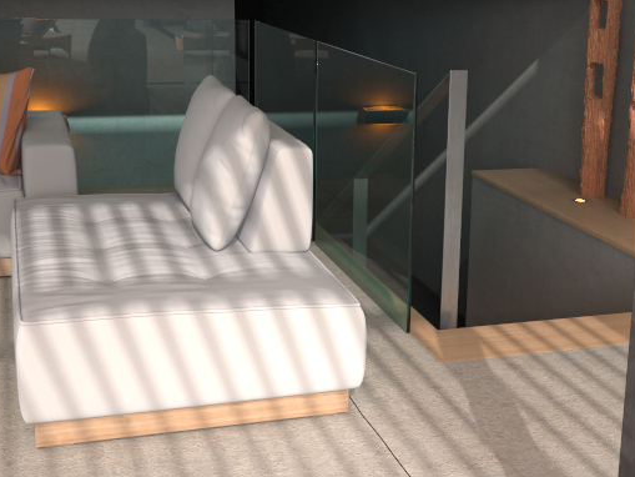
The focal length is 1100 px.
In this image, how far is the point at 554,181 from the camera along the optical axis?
6.91 m

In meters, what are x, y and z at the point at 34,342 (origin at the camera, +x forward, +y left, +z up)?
(3.07, 0.77, -0.28)

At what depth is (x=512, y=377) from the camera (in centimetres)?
373

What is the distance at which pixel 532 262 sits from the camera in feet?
21.1

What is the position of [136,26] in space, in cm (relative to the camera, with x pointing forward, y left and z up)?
(632, 102, 120)

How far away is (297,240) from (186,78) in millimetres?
2872

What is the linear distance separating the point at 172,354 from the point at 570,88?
177 inches

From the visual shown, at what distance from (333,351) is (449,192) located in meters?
1.10

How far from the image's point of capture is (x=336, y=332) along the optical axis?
10.8ft

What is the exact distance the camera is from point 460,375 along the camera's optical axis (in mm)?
3755

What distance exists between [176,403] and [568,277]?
332cm

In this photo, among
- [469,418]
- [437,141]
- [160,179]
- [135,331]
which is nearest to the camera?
[135,331]

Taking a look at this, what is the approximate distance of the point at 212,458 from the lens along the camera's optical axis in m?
3.15

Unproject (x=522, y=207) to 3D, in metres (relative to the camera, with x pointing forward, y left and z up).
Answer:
(6.52, -1.22, 0.18)

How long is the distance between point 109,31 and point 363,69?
2.30 m

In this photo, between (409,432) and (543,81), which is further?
(543,81)

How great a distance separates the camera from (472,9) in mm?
8429

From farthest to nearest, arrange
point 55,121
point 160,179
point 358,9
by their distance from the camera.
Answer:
point 358,9 > point 160,179 > point 55,121

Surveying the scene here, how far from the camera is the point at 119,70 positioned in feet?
20.8

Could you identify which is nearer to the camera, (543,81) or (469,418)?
(469,418)

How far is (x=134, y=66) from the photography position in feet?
20.9

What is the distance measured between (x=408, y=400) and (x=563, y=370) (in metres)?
0.62

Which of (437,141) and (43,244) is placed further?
(437,141)
